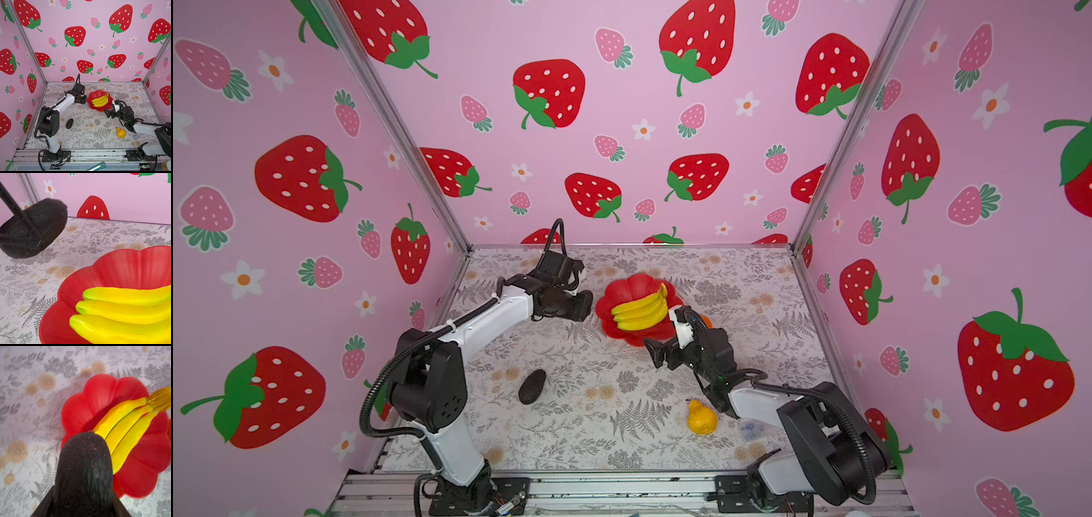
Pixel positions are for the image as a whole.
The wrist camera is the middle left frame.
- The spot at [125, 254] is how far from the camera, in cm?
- 33.5 cm
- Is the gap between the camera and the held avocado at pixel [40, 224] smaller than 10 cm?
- nope
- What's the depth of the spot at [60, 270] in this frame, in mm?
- 453 mm
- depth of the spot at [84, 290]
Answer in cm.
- 31.5 cm
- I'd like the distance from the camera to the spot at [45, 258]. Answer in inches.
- 20.6 in
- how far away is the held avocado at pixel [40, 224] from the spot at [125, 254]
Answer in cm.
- 16.8 cm
